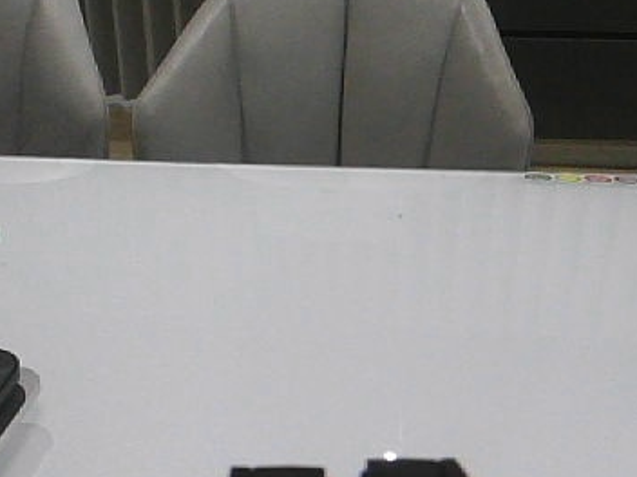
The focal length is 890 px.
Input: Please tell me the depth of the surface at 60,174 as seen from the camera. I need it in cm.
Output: approximately 84.1 centimeters
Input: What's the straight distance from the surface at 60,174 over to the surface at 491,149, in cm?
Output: approximately 48.2 centimeters
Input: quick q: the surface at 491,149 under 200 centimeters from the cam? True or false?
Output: true
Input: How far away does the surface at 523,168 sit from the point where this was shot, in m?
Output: approximately 1.015 meters
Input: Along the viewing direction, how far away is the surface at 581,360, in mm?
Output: approximately 527 millimeters
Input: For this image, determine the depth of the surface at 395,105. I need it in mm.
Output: approximately 1128 millimeters
